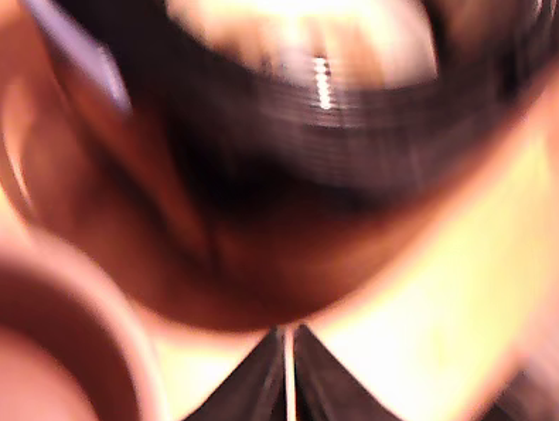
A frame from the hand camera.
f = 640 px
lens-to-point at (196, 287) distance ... 34.4 cm
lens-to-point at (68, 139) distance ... 36.3 cm
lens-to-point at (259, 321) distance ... 34.3 cm
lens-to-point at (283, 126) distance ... 22.5 cm
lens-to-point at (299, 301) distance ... 34.9 cm
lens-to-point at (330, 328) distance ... 34.7 cm
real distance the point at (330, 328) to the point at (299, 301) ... 2.2 cm
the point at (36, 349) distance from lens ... 29.6 cm
